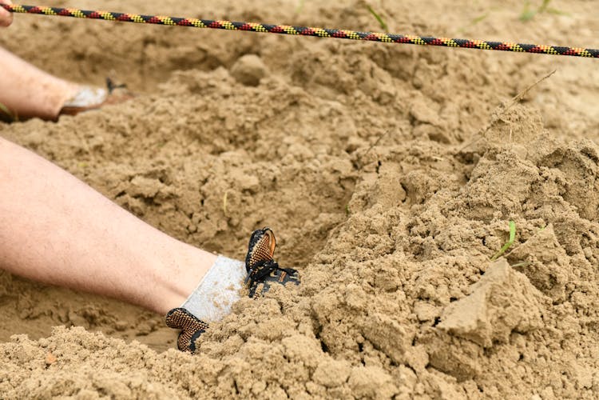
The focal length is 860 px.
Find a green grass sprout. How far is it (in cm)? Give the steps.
Location: (508, 242)
Endpoints: (494, 260), (515, 222)
Size in pixels = √((515 - 494)² + (260 - 222)²) = 43 px
Physical size ≈ 5.0 cm
Depth = focal length · physical size / size in pixels = 860 · 5.0 / 43 = 100.0 cm
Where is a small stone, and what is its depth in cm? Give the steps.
Location: (249, 70)
Endpoints: (231, 71), (266, 69)
Size in pixels = √((266 - 231)² + (71 - 69)²) = 35 px
Physical size ≈ 6.0 cm
Depth = focal length · physical size / size in pixels = 860 · 6.0 / 35 = 147.4 cm
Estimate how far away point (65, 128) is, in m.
1.398
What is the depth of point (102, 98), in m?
1.514
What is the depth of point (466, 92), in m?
1.449
